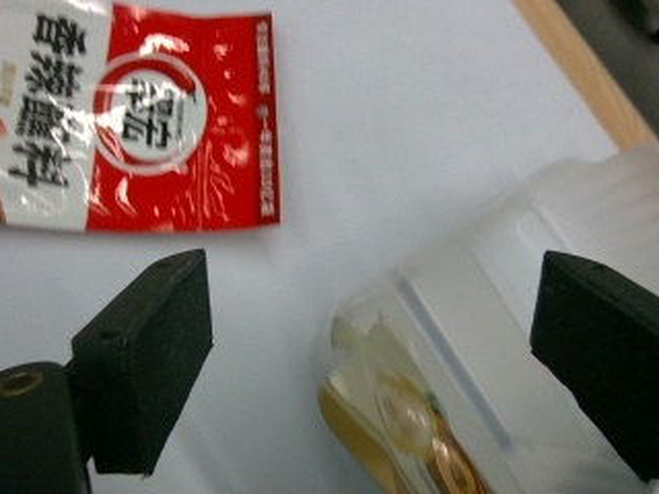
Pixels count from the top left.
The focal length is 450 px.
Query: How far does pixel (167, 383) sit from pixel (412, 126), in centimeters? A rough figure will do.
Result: 29 centimeters
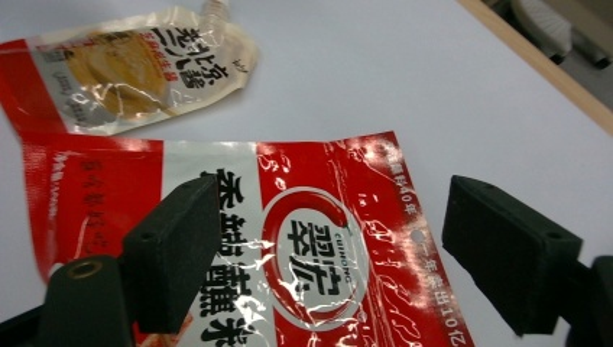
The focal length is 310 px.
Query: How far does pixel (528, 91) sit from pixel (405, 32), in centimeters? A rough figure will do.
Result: 14 centimeters
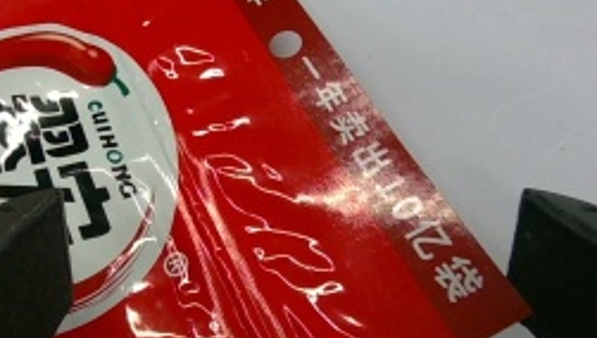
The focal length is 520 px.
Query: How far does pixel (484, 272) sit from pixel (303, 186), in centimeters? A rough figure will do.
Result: 4 centimeters
